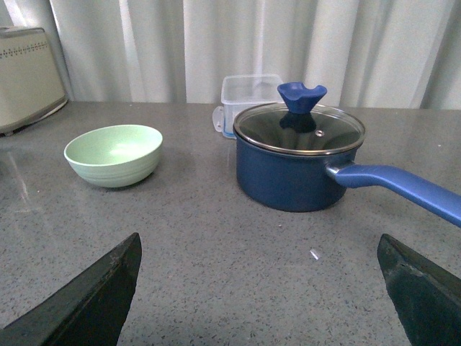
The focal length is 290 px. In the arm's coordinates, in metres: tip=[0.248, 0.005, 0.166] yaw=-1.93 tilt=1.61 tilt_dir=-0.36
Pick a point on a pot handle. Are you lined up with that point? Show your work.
Pot handle: at (442, 202)
Where the gripper would land, going straight down: below the image
Gap right in the image ≈ 0.158 m
Gap up in the image ≈ 0.114 m
Image right, in the arm's axes = (cos(yaw), sin(yaw)) = (cos(-1.93), sin(-1.93)) = (-0.352, -0.936)
Image up, in the arm's axes = (-sin(yaw), cos(yaw)) = (0.936, -0.352)
Move = gap right * image right + gap up * image up = 0.158 * (-0.352, -0.936) + 0.114 * (0.936, -0.352) = (0.051, -0.188) m
Target = tip + move = (0.248, 0.005) + (0.051, -0.188) = (0.299, -0.183) m
Distance to move = sqrt(0.051^2 + (-0.188)^2) = 0.195 m
Lined up (within 0.02 m)? 0.195 >= 0.02, so no
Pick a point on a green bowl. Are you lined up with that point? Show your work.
Green bowl: at (112, 156)
Where the gripper would land, going straight down: below the image
Gap right in the image ≈ -0.210 m
Gap up in the image ≈ 0.354 m
Image right, in the arm's axes = (cos(yaw), sin(yaw)) = (cos(-1.93), sin(-1.93)) = (-0.352, -0.936)
Image up, in the arm's axes = (-sin(yaw), cos(yaw)) = (0.936, -0.352)
Move = gap right * image right + gap up * image up = -0.210 * (-0.352, -0.936) + 0.354 * (0.936, -0.352) = (0.405, 0.072) m
Target = tip + move = (0.248, 0.005) + (0.405, 0.072) = (0.653, 0.077) m
Distance to move = sqrt(0.405^2 + 0.072^2) = 0.411 m
Lined up (within 0.02 m)? 0.411 >= 0.02, so no
